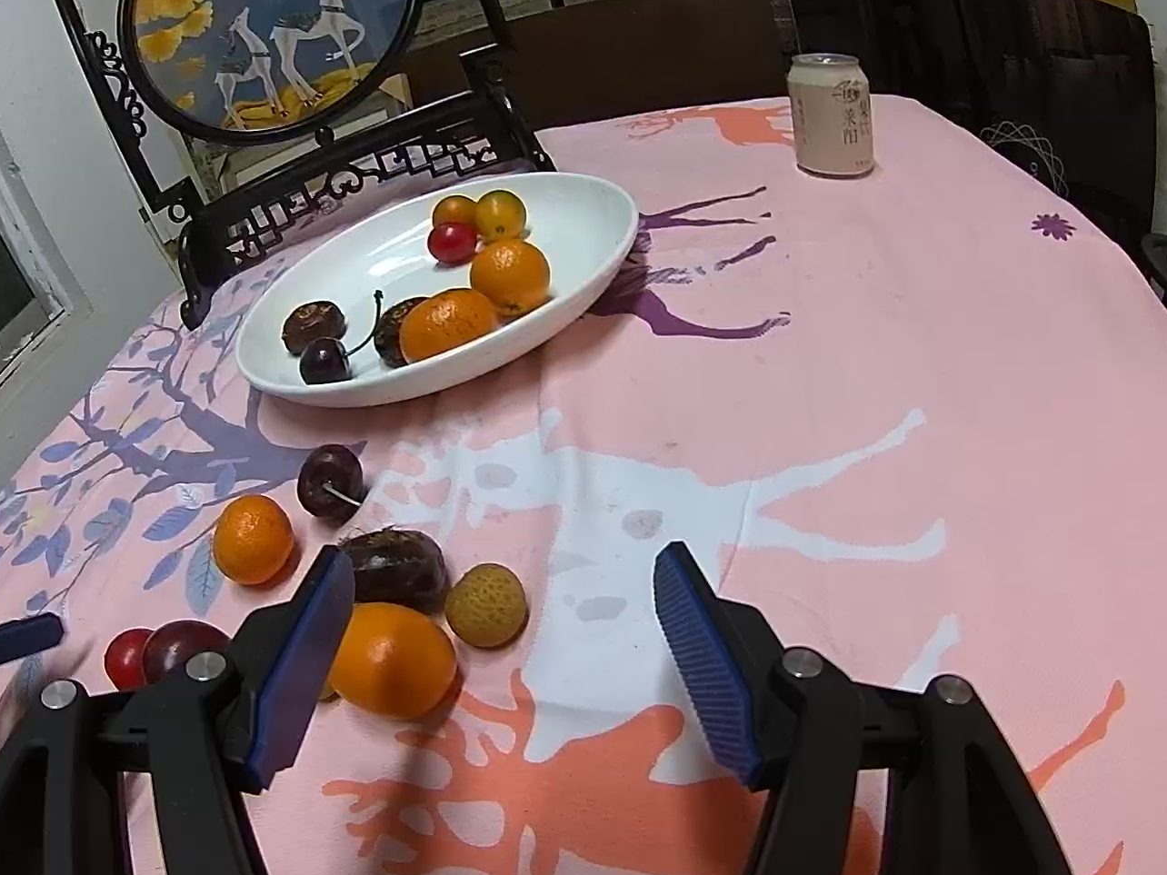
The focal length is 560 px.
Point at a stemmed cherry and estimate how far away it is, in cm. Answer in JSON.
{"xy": [331, 482], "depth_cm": 21.6}
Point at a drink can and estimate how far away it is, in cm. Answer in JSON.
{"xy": [830, 114], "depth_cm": 30.8}
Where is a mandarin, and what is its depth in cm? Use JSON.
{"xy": [254, 541], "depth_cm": 19.9}
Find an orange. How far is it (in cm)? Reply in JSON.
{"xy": [393, 657], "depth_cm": 14.1}
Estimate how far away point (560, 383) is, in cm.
25.2
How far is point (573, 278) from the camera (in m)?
0.311
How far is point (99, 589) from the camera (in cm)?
23.4
